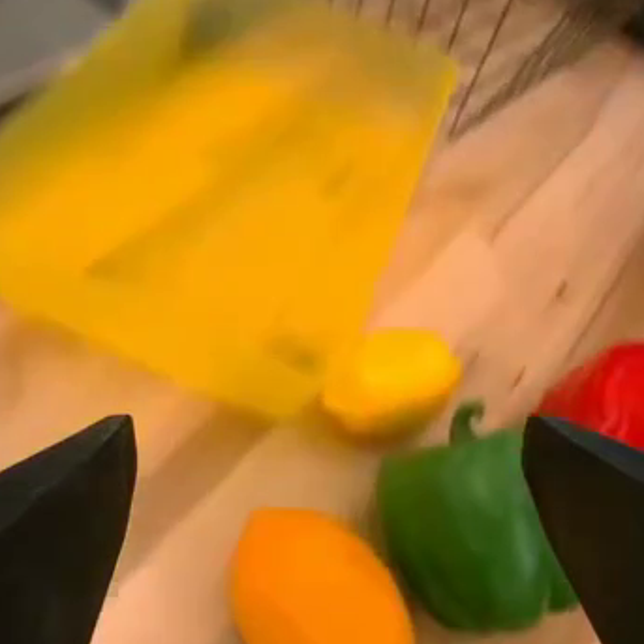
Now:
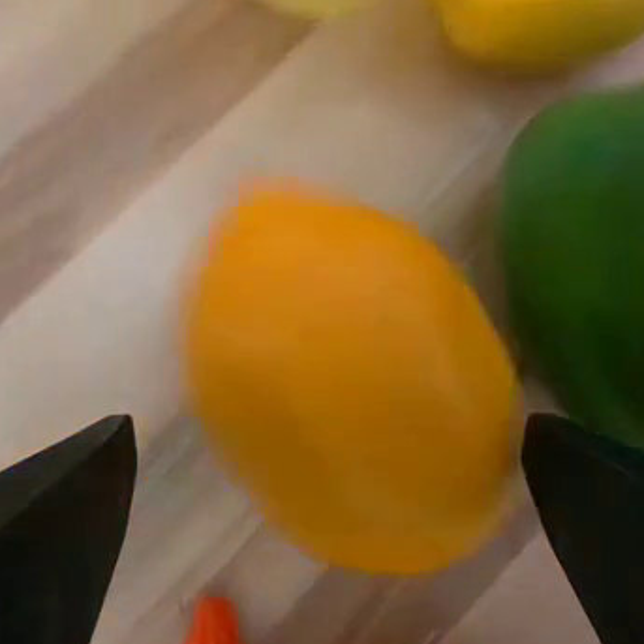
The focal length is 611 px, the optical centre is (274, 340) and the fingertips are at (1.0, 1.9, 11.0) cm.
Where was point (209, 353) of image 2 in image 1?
[240, 590]
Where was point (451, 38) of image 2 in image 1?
[345, 427]
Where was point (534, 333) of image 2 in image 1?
[401, 560]
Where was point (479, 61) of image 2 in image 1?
[358, 435]
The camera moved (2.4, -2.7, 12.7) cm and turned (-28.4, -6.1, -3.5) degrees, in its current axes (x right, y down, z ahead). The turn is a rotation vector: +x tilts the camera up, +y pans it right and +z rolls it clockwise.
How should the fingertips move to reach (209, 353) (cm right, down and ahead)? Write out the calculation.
In image 1: (240, 590)
Lens distortion: small
Corrected for the turn = (240, 590) rotated by (28.4, 6.1, 3.5) degrees = (301, 274)
Shift in x = 301 − 209 = 92 px
Pixels from centre = 301 − 274 = 27 px
Depth = (focal length × move right − pixels from centre × move ahead) / shift = (611 × 2.4 − 27 × 12.7) / 92 = (1466.4 − 342.9) / 92 = 1123.5 / 92 = 12.2 cm
Right of the camera = (x − centre x) × depth / focal length = (209 − 274) × 12.2 / 611 = -1.3 cm
Down from the camera = (y − centre y) × depth / focal length = (353 − 340) × 12.2 / 611 = 0.3 cm
Offset = (right, down, depth) − fingertips = (-1.3, 0.3, 12.2) − (1.0, 1.9, 11.0) = (-2.3, -1.6, 1.2) cm
Between the fingers? no
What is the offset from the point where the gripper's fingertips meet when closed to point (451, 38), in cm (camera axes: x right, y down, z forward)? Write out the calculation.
In image 1: (345, 427)
Lens distortion: small
Corrected for the turn = (345, 427) rotated by (28.4, 6.1, 3.5) degrees = (423, 119)
Shift in y = 119 − 38 = 81 px
Pixels from centre = 119 − 340 = -221 px
Depth = (focal length × move down − pixels from centre × move ahead) / shift = (611 × (-2.7) − (-221) × 12.7) / 81 = (-1649.7 − (-2806.7)) / 81 = 1157 / 81 = 14.3 cm
Right of the camera = (x − centre x) × depth / focal length = (451 − 274) × 14.3 / 611 = 4.1 cm
Down from the camera = (y − centre y) × depth / focal length = (38 − 340) × 14.3 / 611 = -7.1 cm
Offset = (right, down, depth) − fingertips = (4.1, -7.1, 14.3) − (1.0, 1.9, 11.0) = (3.1, -9.0, 3.3) cm
Between the fingers? no
